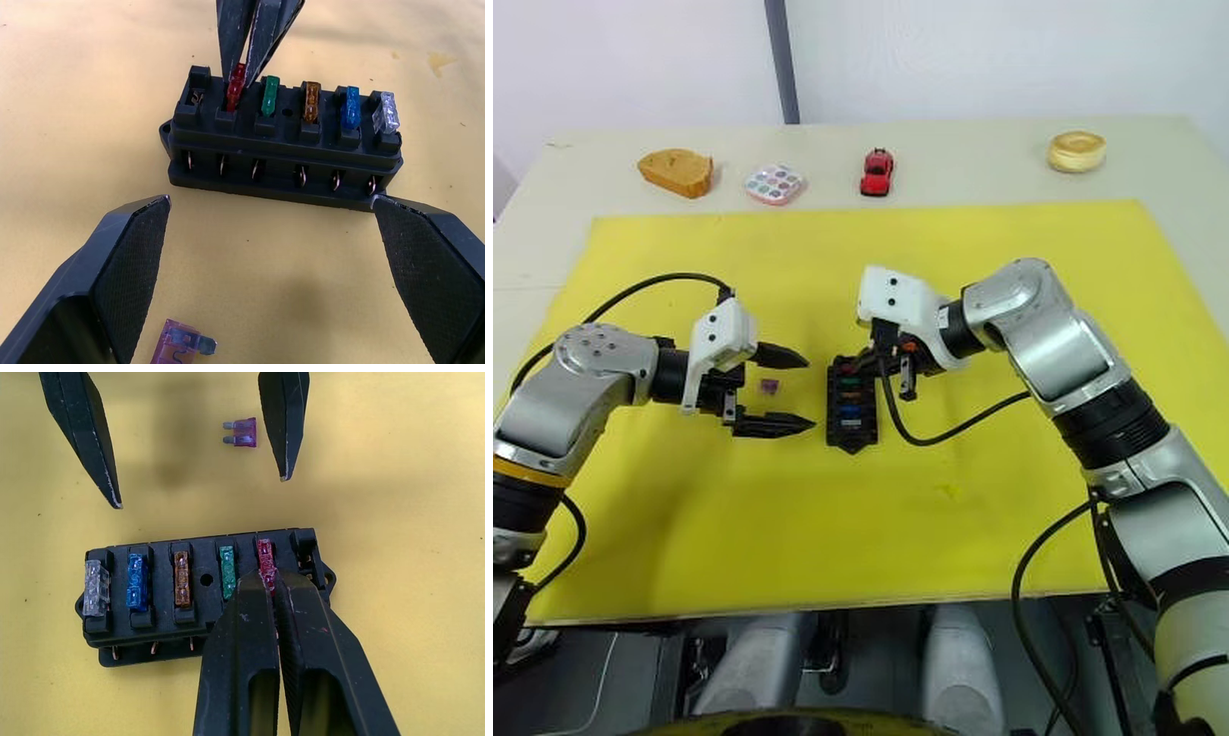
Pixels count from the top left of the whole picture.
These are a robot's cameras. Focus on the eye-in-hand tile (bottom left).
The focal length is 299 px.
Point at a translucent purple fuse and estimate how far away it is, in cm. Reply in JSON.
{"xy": [244, 432], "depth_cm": 16.3}
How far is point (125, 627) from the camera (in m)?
0.11
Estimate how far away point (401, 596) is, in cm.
14.4
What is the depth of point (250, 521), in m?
0.15
